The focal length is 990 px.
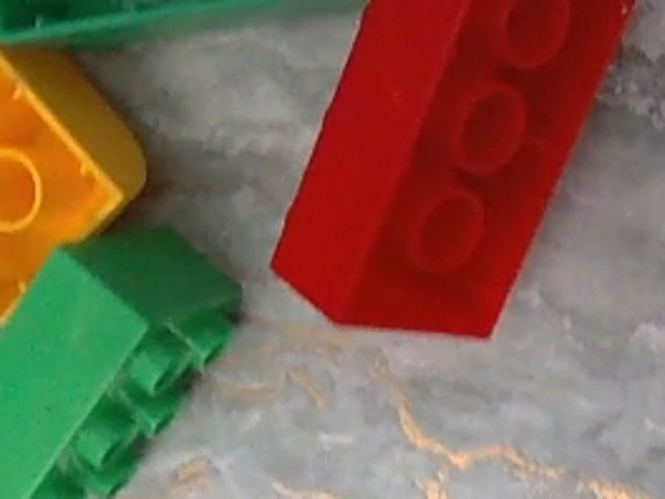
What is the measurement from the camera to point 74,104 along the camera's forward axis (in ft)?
0.549

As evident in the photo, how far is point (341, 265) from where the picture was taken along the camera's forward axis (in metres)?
0.136

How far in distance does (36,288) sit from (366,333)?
5.3cm

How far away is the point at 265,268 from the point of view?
0.580 feet

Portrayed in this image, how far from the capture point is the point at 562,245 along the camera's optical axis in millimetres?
158

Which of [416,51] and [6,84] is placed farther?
[6,84]

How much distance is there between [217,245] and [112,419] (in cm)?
3.6

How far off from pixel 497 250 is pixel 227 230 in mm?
53

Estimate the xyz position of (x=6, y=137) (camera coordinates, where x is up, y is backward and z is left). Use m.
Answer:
(0.018, -0.169, 0.052)

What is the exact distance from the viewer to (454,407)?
0.551ft

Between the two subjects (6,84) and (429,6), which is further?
(6,84)

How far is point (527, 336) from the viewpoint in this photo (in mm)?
162

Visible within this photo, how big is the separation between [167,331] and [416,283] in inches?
1.61

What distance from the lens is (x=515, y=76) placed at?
0.460 ft

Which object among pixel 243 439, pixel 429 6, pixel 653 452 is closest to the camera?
pixel 429 6

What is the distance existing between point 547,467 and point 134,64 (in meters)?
0.101

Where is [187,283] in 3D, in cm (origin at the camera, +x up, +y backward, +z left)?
(-0.6, -16.8, 2.3)

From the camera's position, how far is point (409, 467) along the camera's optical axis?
0.172 metres

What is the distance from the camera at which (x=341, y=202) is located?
0.451 feet

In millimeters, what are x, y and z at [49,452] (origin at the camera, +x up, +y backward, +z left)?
(-31, -158, 42)

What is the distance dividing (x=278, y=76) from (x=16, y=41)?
0.134 ft

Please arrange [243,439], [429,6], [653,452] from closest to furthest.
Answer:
[429,6]
[653,452]
[243,439]
